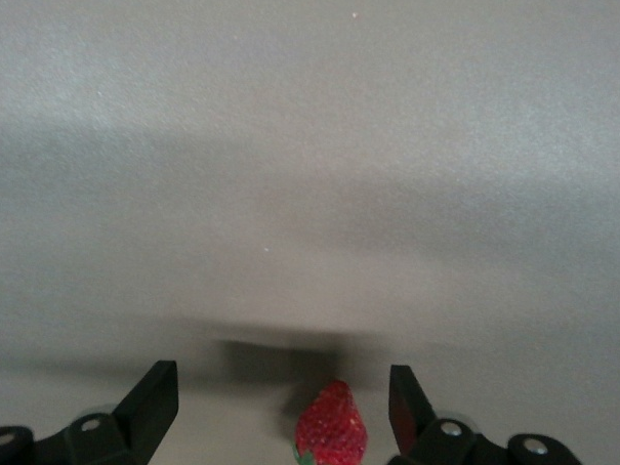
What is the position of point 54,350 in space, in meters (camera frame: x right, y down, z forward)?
(-0.110, 0.051, 0.169)

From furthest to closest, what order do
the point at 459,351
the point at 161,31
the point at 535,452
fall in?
1. the point at 459,351
2. the point at 161,31
3. the point at 535,452

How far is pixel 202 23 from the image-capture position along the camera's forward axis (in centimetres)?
14.6

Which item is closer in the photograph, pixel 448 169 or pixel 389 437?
pixel 448 169

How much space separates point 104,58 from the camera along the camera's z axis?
148 mm

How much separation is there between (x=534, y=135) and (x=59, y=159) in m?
0.186

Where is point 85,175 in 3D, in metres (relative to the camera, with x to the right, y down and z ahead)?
(-0.089, -0.022, 0.156)

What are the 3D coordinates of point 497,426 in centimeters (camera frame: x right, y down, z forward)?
(8.6, 8.9, 17.9)

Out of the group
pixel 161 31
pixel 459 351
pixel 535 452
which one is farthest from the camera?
pixel 459 351

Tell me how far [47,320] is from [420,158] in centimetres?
16.9

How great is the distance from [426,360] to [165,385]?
0.108 metres

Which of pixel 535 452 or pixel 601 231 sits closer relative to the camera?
pixel 535 452

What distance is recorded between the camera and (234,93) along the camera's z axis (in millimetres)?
151

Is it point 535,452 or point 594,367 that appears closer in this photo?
point 535,452

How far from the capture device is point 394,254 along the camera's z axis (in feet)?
0.536

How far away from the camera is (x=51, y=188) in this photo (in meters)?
0.157

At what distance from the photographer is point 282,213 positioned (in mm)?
160

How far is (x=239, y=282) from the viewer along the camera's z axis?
0.540 ft

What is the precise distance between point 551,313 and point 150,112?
18.5cm

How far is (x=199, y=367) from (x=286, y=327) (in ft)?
0.139

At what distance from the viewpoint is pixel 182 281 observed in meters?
0.164

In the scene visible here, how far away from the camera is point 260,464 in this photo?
180 mm

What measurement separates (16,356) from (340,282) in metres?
0.144
